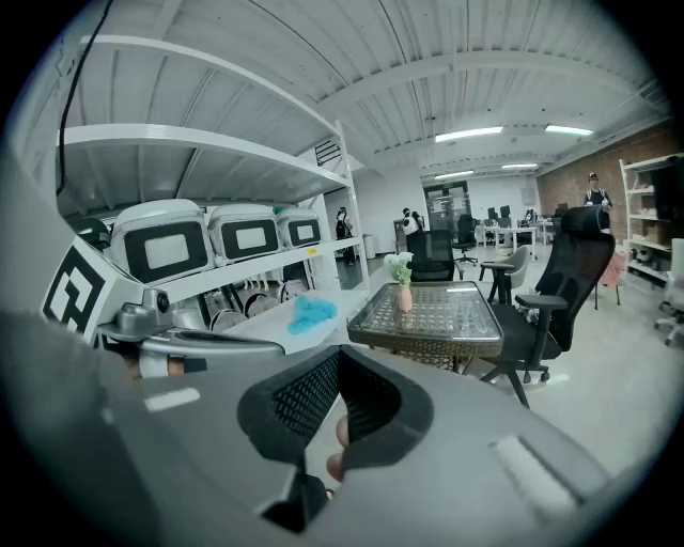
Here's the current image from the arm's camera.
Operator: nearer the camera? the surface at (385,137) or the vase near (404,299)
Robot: vase near (404,299)
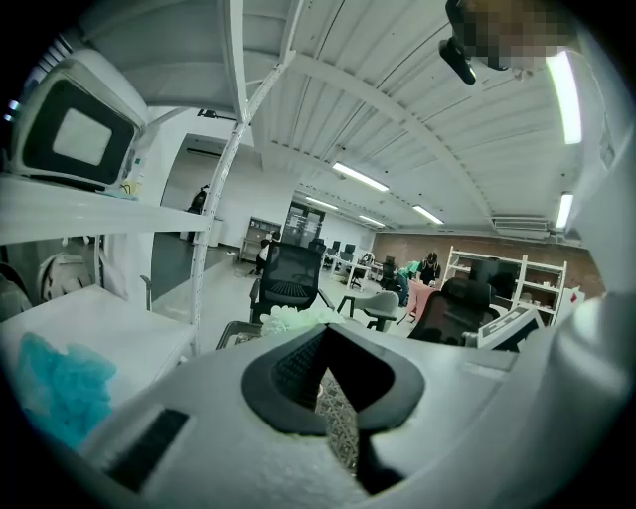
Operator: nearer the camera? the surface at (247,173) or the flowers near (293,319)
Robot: flowers near (293,319)
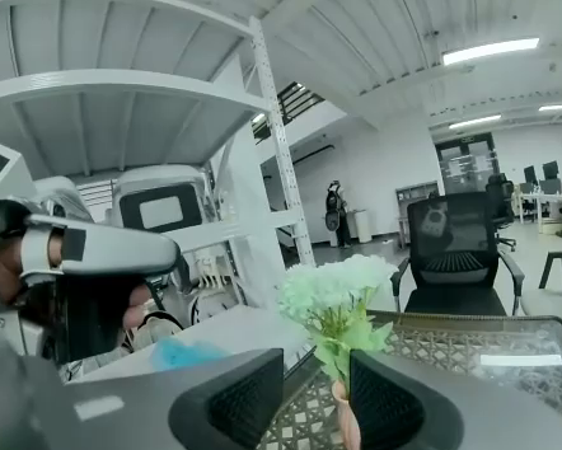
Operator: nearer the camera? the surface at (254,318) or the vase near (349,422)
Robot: vase near (349,422)
